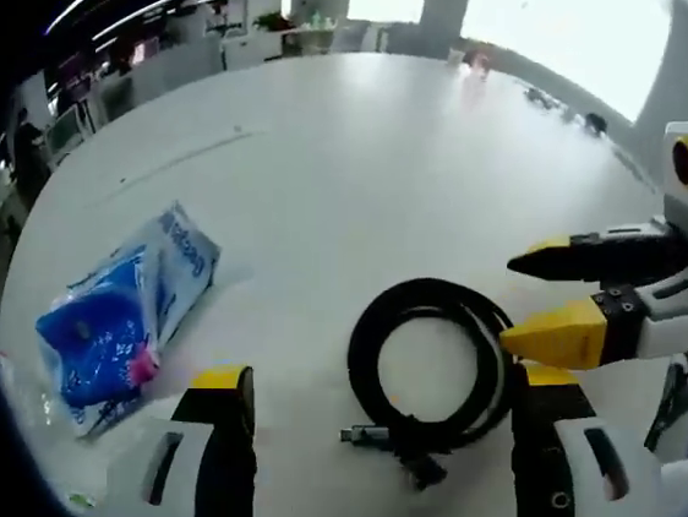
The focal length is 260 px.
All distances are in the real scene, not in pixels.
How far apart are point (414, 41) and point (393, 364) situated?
2.888m

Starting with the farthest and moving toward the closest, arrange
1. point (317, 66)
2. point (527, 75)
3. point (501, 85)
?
point (527, 75) > point (501, 85) > point (317, 66)

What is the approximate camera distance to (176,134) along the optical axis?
0.338m

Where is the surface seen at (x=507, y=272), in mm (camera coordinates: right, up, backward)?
(134, -12, -184)

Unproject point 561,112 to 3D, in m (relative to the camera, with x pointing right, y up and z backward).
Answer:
(0.872, 0.619, -0.657)

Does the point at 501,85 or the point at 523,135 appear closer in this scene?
the point at 523,135

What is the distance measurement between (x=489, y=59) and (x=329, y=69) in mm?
671

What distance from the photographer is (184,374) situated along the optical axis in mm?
135

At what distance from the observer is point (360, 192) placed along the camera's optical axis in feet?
0.772

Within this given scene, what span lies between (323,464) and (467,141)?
40.1 centimetres

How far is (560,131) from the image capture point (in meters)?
0.457

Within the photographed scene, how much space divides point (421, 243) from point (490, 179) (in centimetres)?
15.1

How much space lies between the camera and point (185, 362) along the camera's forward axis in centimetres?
14.0

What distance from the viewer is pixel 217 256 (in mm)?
160

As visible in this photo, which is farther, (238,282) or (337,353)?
(238,282)

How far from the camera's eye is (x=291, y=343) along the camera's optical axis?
0.499 feet

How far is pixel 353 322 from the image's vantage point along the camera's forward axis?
161 millimetres

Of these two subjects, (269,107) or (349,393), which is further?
(269,107)

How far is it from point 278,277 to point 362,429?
114 mm

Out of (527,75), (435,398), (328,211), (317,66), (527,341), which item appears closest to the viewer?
(527,341)

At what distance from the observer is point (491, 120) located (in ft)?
1.297

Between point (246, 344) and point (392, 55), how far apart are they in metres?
1.072

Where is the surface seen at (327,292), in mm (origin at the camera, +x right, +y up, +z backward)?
(-11, -23, -174)
